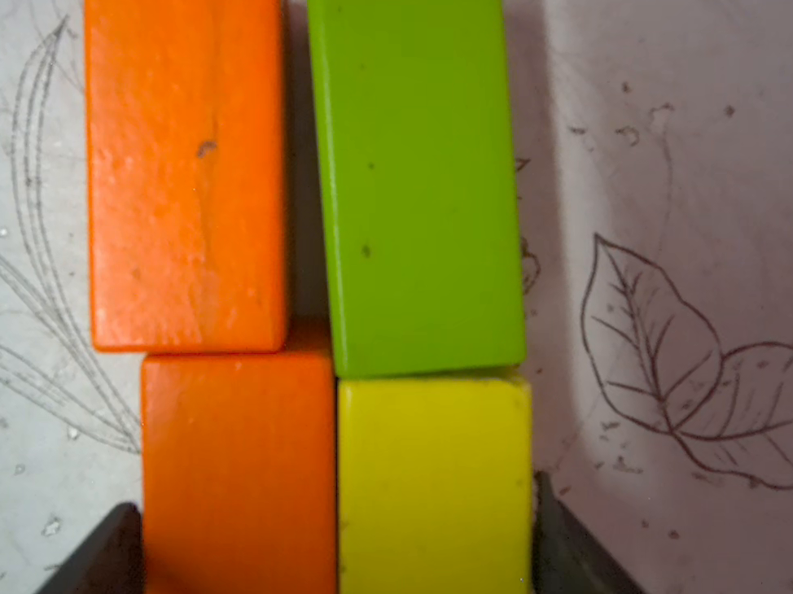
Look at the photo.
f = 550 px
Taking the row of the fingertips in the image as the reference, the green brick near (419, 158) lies above it.
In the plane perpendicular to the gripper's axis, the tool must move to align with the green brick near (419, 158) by 1 centimeter right and 6 centimeters up.
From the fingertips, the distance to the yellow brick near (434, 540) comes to 2 centimeters.
